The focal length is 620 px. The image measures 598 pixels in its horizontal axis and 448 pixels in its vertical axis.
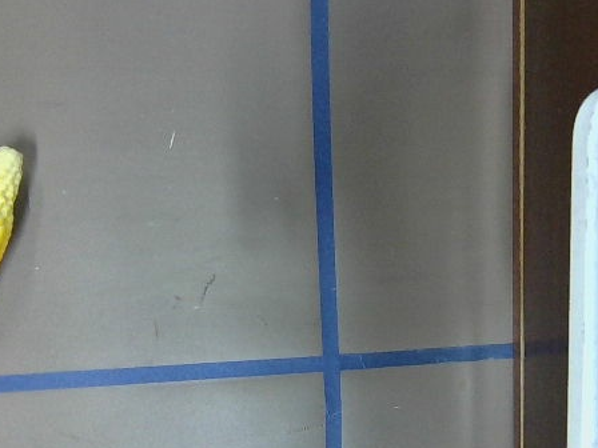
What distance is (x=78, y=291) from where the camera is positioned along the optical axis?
0.358 meters

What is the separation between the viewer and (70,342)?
1.181 feet

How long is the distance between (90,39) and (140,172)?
7.5 cm

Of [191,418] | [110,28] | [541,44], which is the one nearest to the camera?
[541,44]

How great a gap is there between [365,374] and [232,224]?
0.121m

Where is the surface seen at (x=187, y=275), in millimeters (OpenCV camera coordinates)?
(-64, 30, 360)

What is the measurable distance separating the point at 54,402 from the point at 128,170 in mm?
140

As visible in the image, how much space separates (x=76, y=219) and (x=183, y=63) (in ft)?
0.343

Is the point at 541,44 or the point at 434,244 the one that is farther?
the point at 434,244

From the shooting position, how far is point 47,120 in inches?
13.71

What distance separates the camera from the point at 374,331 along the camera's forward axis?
37.0 centimetres

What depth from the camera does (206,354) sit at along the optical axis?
365mm

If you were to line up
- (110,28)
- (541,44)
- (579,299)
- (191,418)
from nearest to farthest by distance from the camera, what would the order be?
(579,299), (541,44), (110,28), (191,418)

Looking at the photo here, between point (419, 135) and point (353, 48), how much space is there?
0.062 meters

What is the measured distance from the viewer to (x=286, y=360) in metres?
0.368

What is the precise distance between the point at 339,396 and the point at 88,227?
176 mm

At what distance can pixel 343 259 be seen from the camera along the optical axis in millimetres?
365

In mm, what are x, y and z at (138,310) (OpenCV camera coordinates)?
(-92, 49, 360)

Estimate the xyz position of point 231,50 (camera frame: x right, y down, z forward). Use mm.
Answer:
(-37, -96, 350)

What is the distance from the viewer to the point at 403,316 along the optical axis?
370 millimetres

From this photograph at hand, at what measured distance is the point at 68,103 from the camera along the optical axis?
0.348 meters

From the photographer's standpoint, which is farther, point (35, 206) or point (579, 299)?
point (35, 206)

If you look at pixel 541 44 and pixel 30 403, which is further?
pixel 30 403
